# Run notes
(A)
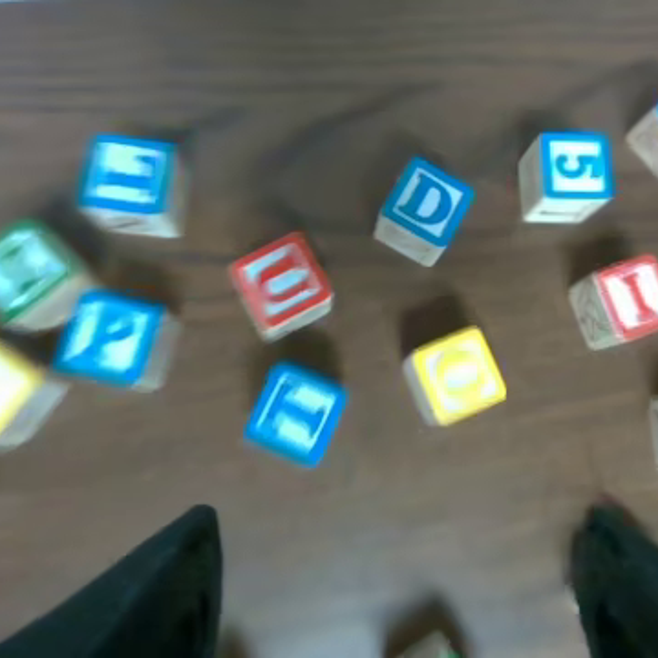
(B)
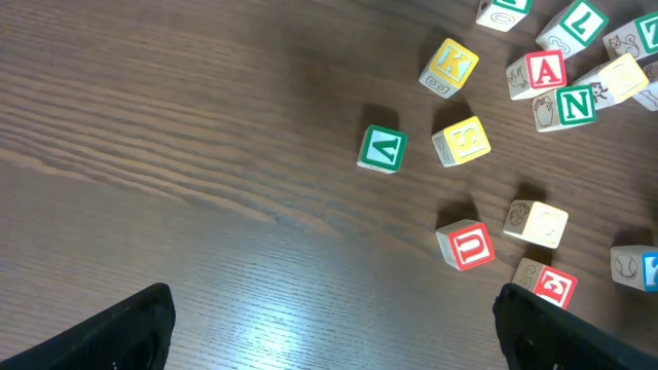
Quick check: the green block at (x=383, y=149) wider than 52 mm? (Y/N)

N.

